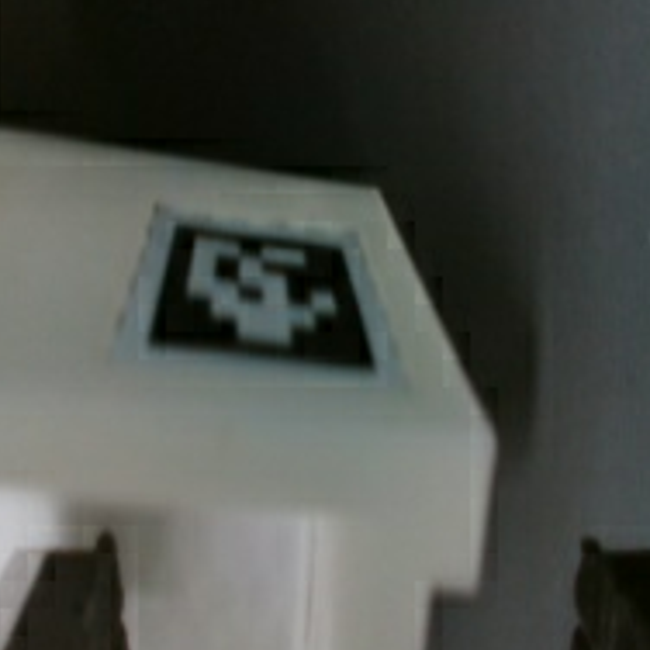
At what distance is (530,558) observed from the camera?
0.331 feet

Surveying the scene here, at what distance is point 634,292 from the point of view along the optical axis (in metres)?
0.092

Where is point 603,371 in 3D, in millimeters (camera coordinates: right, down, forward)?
(47, 4, 95)

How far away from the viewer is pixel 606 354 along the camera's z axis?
94 millimetres

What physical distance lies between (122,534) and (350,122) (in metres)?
0.052

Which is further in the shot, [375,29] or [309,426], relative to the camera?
[375,29]

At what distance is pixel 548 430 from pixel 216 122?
63 millimetres

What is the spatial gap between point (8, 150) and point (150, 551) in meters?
0.040

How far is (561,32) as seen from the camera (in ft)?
0.270

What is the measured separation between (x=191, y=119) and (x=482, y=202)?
0.148 ft

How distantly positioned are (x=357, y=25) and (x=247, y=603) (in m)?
0.056

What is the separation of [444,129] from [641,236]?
35 mm

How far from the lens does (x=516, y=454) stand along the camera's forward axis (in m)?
0.096

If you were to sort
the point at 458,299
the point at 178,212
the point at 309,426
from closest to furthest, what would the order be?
the point at 309,426
the point at 178,212
the point at 458,299

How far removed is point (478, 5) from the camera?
80mm

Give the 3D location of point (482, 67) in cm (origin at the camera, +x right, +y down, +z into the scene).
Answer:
(2.3, -2.2, 8.2)

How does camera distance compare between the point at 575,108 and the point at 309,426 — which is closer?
the point at 309,426

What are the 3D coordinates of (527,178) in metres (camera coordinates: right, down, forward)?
(0.032, -0.013, 0.086)

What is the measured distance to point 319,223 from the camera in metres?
0.072

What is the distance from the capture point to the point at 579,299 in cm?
9.1

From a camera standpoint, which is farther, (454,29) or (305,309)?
(454,29)

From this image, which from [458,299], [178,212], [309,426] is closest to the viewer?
[309,426]

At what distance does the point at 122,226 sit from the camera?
6.2 centimetres
